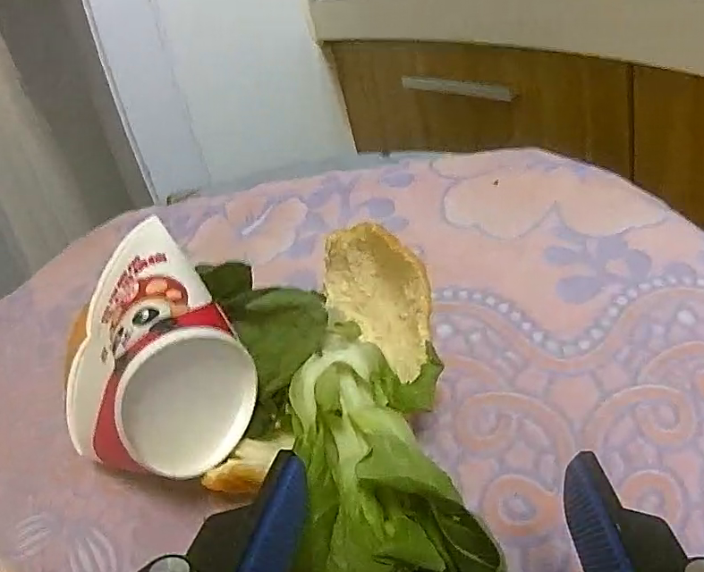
Between pixel (x=364, y=4) and pixel (x=518, y=369), the more distant from the lens is pixel (x=364, y=4).
Of pixel (x=616, y=102) and pixel (x=21, y=515), the one with the larger depth is pixel (x=616, y=102).
From the viewpoint of this photo, pixel (x=342, y=148) is 68.6cm away.
Along the camera's viewing axis, pixel (x=199, y=148) is 58.3cm out.
Relative to the camera, pixel (x=611, y=423) sits at a depth of 16.3cm.
